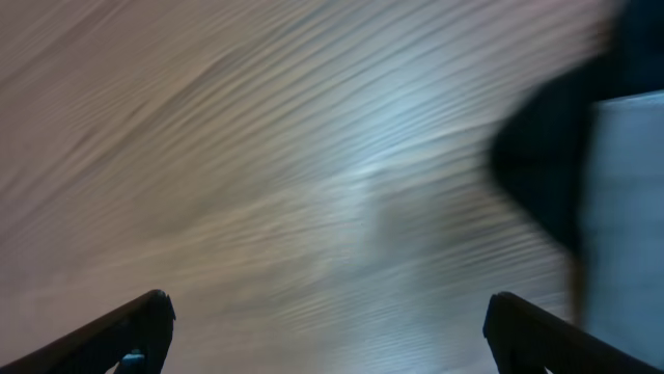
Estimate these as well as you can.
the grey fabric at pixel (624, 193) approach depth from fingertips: 0.098 meters.
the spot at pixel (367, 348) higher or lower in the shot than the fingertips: Lower.
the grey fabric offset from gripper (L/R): Right by 0.166 meters.
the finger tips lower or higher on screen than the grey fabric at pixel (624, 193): Lower.
